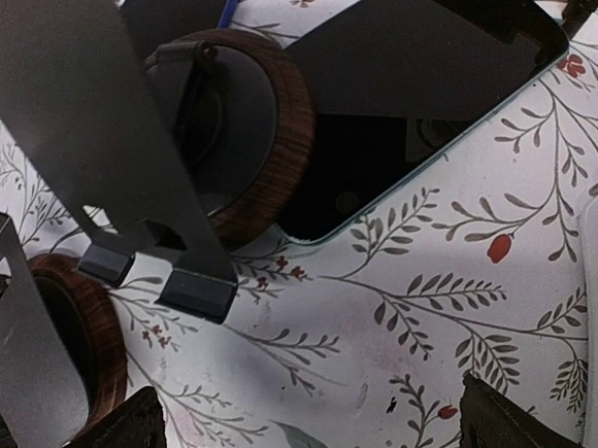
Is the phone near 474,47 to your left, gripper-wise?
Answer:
no
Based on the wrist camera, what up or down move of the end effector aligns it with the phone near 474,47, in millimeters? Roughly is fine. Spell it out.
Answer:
one hundred two millimetres up
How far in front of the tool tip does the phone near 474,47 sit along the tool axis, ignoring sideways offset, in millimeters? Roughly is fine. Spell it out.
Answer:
seventy millimetres
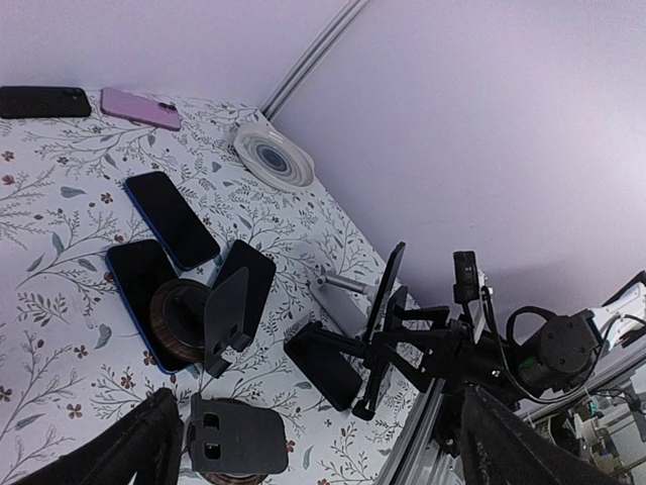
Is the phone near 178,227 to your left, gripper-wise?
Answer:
yes
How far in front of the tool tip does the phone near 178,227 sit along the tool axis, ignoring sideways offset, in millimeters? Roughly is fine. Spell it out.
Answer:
three hundred four millimetres
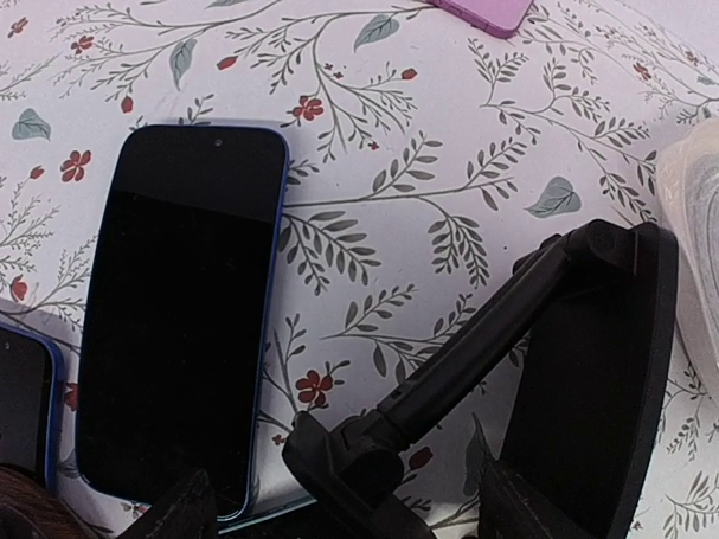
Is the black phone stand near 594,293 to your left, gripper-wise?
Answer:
no
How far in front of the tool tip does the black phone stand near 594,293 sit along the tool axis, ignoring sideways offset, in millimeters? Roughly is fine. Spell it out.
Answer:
thirty-four millimetres
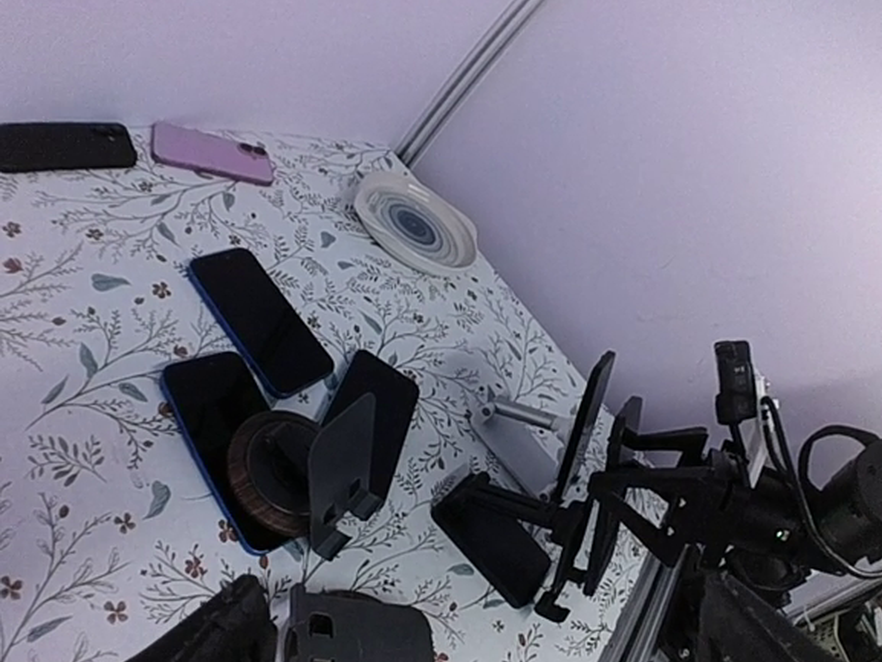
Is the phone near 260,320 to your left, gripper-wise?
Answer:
yes
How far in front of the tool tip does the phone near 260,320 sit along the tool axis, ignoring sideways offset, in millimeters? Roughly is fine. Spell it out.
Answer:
three hundred ten millimetres
